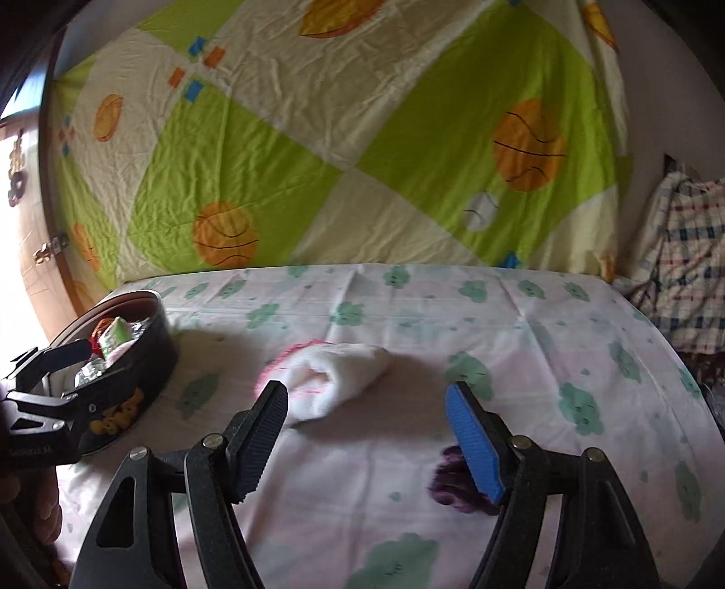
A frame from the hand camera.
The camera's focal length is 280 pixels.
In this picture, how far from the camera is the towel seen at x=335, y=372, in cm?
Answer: Roughly 17.3cm.
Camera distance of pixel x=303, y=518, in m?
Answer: I'd estimate 0.140m.
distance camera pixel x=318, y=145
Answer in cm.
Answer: Close to 35.8cm.
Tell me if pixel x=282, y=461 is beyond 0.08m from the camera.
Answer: yes
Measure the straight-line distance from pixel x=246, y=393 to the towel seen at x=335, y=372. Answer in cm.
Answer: Best guess: 12.5cm.
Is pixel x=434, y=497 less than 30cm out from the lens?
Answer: yes
